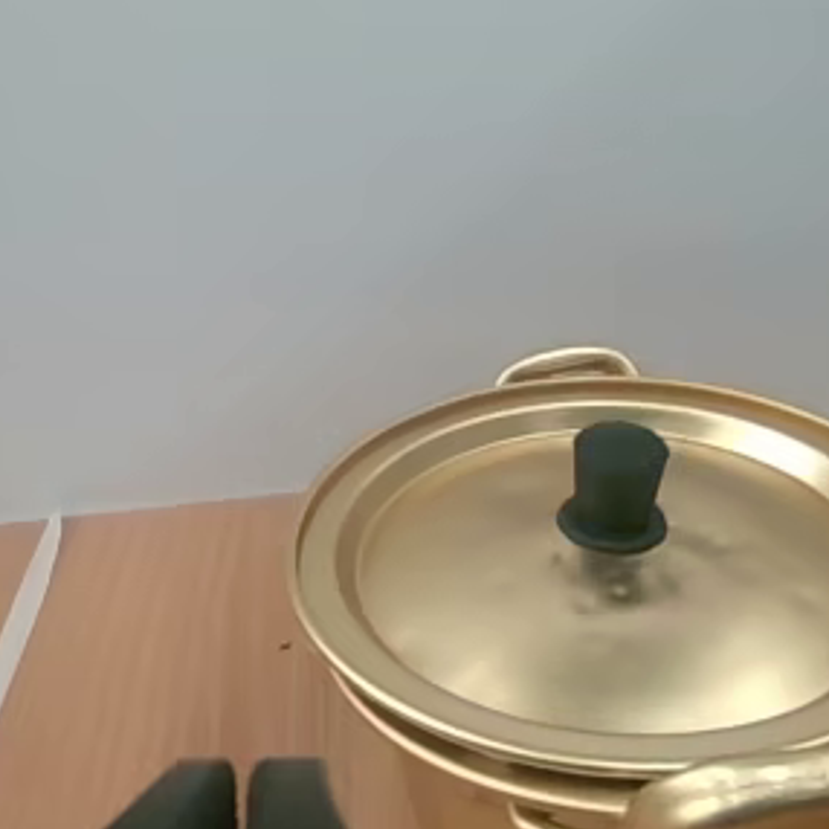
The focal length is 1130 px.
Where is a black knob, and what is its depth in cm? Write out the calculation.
Location: (610, 517)
Edge pixels: (610, 552), (615, 421)
Apparent size = √((615 − 610)² + (552 − 421)²) = 131 px
True size ≈ 3.2 cm
Distance = focal length × true size / apparent size = 1130 × 3.2 / 131 = 27.6 cm
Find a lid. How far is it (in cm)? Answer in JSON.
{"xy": [604, 575], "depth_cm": 27.7}
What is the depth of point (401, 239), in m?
0.44
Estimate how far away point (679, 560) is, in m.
0.28
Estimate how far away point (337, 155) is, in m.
0.42
